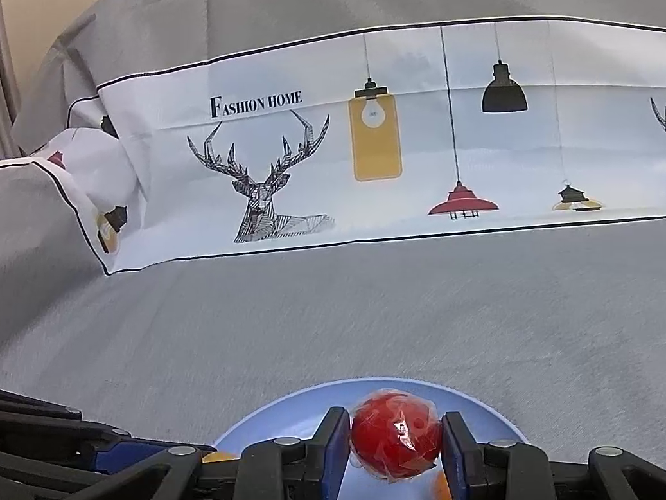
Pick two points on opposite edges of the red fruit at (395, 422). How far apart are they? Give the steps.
Real size ~ 2.7 cm
Opposite edges: (395, 389), (395, 479)
Apparent size = 479 - 389 = 90 px
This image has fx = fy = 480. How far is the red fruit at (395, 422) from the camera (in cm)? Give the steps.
Depth = focal length * real size / apparent size = 480 * 2.7 / 90 = 14.4 cm
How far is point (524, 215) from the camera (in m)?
0.528
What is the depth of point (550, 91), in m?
0.543
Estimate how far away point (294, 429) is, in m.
0.291
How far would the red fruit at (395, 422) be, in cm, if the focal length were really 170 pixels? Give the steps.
Depth = focal length * real size / apparent size = 170 * 2.7 / 90 = 5.1 cm
